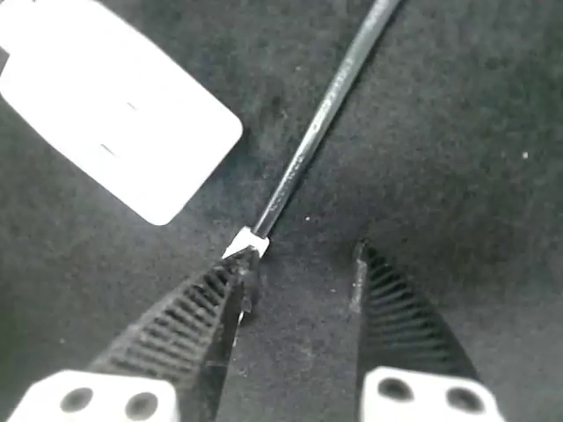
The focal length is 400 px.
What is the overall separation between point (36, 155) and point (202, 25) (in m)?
0.06

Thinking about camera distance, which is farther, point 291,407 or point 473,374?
point 291,407

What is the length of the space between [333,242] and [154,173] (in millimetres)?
56

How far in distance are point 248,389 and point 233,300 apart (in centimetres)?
5.8

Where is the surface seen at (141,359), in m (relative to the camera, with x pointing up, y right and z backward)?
(-0.033, -0.029, -0.085)

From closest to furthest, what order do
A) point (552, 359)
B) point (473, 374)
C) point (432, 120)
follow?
point (473, 374) → point (432, 120) → point (552, 359)

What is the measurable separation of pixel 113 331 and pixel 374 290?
0.304 feet

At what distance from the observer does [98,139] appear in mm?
90

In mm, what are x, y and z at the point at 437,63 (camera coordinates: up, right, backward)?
(34, 38, -96)

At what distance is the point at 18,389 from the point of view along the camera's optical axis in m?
0.16

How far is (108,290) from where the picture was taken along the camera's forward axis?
5.24 inches

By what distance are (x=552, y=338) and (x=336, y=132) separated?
0.10 meters

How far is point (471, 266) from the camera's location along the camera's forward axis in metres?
0.12

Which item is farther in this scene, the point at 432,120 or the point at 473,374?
the point at 432,120

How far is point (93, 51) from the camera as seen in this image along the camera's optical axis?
8.4 centimetres

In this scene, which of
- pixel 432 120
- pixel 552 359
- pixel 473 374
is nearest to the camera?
pixel 473 374

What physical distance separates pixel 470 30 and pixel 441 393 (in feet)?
0.26

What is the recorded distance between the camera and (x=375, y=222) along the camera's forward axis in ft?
0.38

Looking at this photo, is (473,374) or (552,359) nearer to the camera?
(473,374)

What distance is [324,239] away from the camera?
4.68 inches

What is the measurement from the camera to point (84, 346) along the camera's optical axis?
0.475 feet

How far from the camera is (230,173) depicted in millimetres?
112

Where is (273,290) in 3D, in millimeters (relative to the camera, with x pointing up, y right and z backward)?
(-27, -1, -128)
